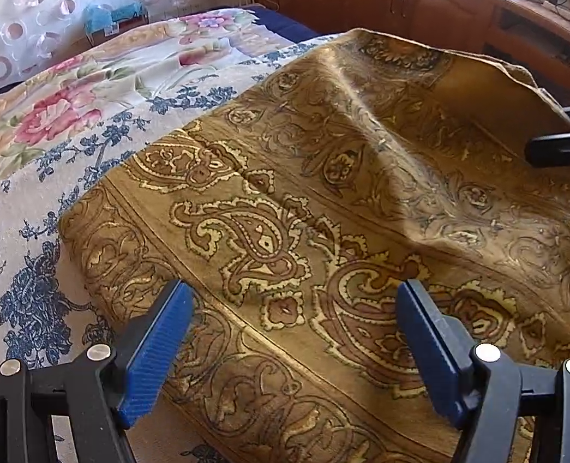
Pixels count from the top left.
Point to a golden-brown paisley cloth.
x=355, y=183
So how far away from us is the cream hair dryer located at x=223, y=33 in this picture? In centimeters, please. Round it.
I can't spot any cream hair dryer.
